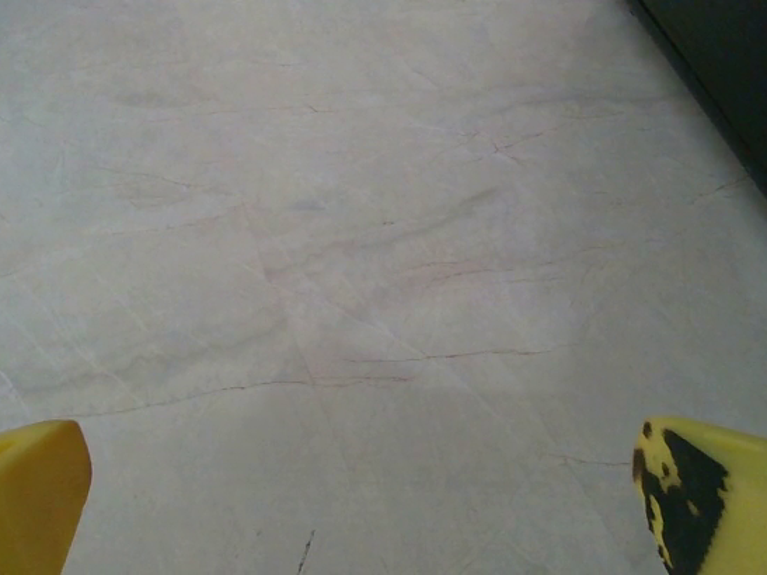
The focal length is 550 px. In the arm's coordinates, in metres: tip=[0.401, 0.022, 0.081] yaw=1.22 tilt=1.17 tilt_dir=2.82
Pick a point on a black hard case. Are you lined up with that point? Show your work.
Black hard case: at (729, 28)
Spot straight below the gripper: (380, 540)
Gap right in the image ≈ 0.132 m
Gap up in the image ≈ 0.149 m
Image right, in the arm's axes = (cos(yaw), sin(yaw)) = (cos(1.22), sin(1.22)) = (0.344, 0.939)
Image up, in the arm's axes = (-sin(yaw), cos(yaw)) = (-0.939, 0.344)
Move = gap right × image right + gap up × image up = 0.132 × (0.344, 0.939) + 0.149 × (-0.939, 0.344) = (-0.095, 0.175) m
Goal = tip + move = (0.401, 0.022) + (-0.095, 0.175) = (0.306, 0.197) m
Distance to move = √((-0.095)² + 0.175²) = 0.199 m
Lined up (within 0.02 m)? 0.199 ≥ 0.02, so no
